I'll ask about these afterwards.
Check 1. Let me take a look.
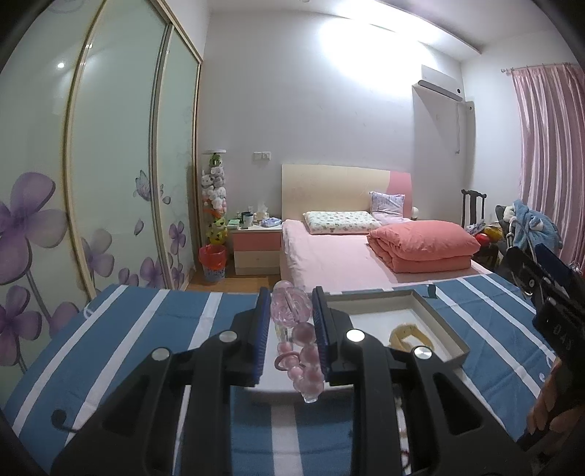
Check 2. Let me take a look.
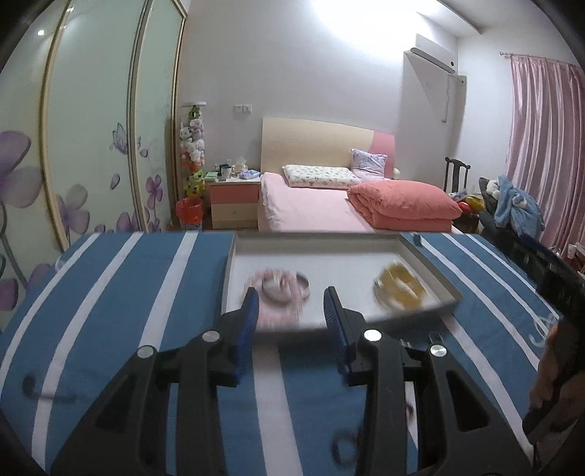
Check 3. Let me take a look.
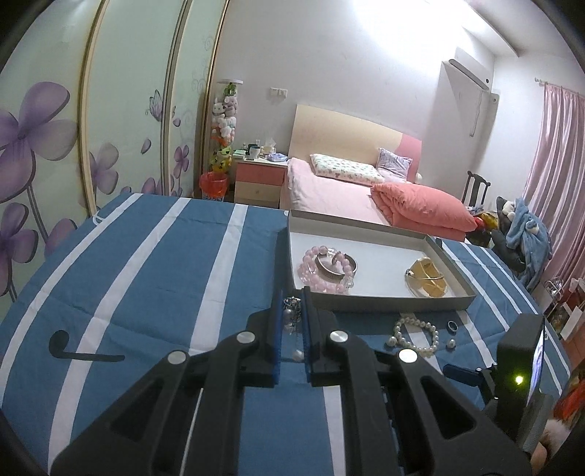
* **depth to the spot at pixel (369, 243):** 0.43 m
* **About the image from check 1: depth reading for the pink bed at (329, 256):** 1.44 m
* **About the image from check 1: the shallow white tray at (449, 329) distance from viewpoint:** 0.28 m
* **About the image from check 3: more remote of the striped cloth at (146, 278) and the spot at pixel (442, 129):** the spot at pixel (442, 129)
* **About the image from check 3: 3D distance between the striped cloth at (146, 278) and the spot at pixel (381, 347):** 0.30 m
